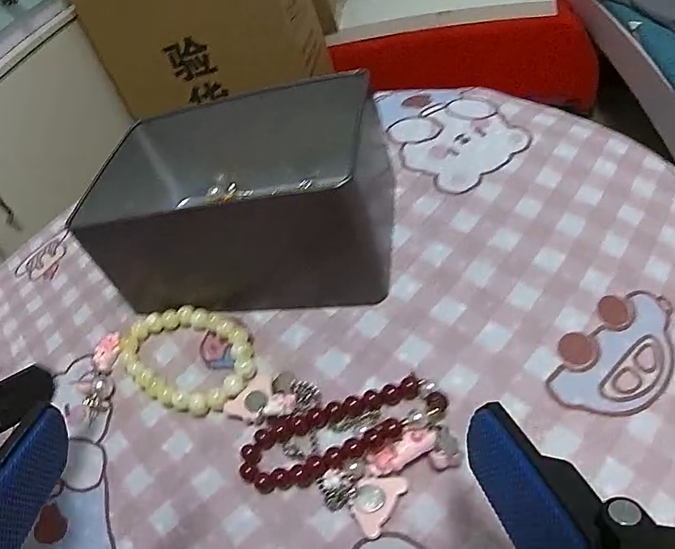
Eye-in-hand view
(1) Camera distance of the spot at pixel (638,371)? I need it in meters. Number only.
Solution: 0.169
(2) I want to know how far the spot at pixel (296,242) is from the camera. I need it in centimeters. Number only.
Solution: 20.1
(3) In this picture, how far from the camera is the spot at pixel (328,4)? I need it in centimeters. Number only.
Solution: 124.5
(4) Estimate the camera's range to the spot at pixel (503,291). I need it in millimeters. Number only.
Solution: 211
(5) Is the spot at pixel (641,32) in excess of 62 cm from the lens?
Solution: yes
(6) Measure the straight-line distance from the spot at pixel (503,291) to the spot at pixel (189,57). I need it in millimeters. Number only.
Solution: 990
